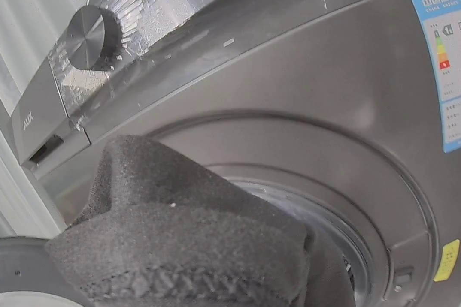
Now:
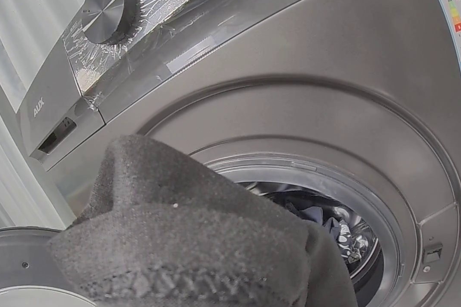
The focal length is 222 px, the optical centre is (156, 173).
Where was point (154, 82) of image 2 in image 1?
[135, 109]
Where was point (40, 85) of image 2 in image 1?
[30, 101]
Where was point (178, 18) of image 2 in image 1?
[158, 50]
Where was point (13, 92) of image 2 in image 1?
[7, 94]
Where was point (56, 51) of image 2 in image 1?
[44, 68]
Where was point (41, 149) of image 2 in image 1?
[32, 160]
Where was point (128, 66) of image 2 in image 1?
[110, 92]
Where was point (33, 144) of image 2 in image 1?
[25, 154]
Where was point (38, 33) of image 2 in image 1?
[33, 35]
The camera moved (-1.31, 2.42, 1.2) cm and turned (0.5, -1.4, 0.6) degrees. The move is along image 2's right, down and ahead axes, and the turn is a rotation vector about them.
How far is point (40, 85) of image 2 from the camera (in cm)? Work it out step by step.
Match in image 1: (30, 101)
Lens distortion: too large to triangulate
Depth by eye ≈ 28.3 cm
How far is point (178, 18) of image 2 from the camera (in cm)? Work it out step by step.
Match in image 1: (158, 50)
Lens distortion: too large to triangulate
Depth by eye ≈ 14.8 cm
